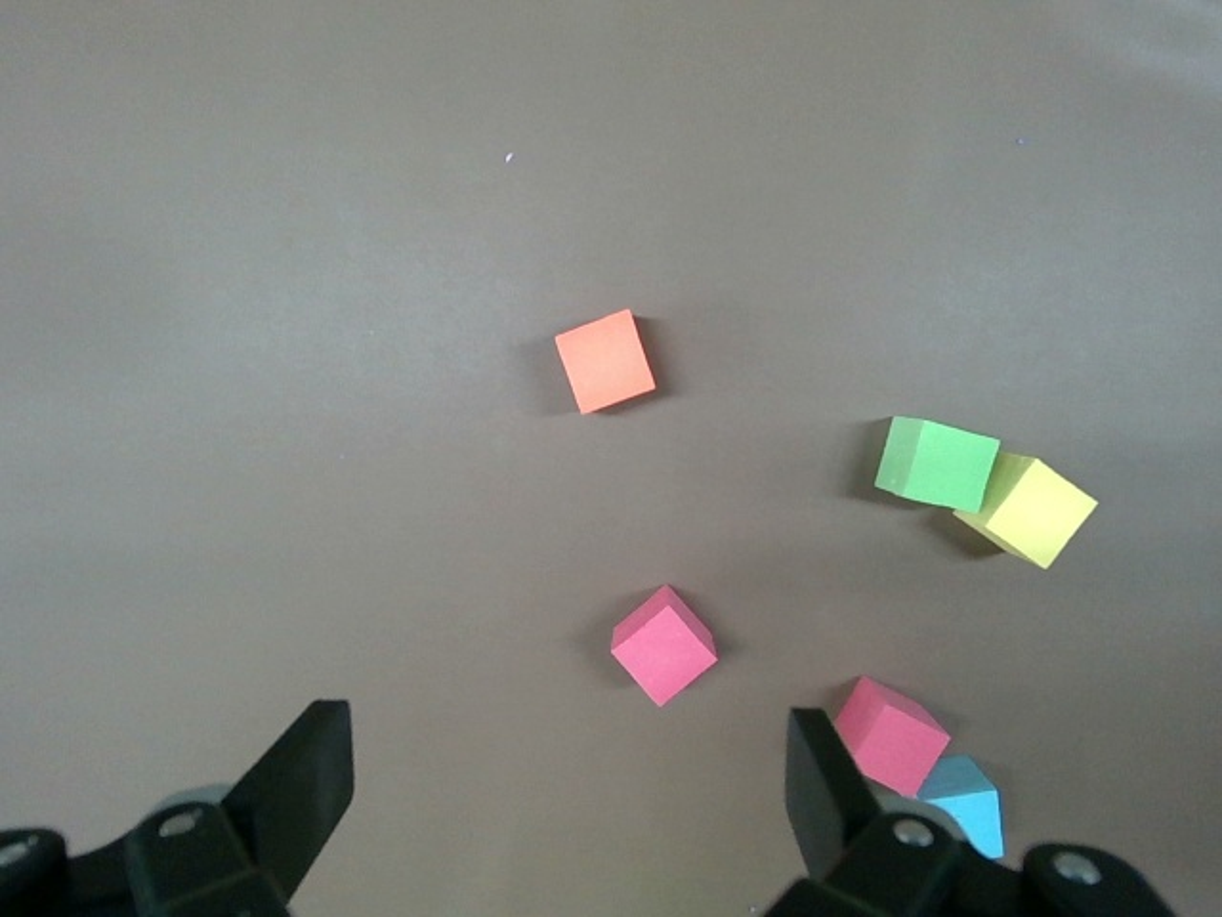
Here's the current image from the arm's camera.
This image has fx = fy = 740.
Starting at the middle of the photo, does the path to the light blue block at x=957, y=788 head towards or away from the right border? towards
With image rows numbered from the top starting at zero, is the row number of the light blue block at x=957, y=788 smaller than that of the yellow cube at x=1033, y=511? no
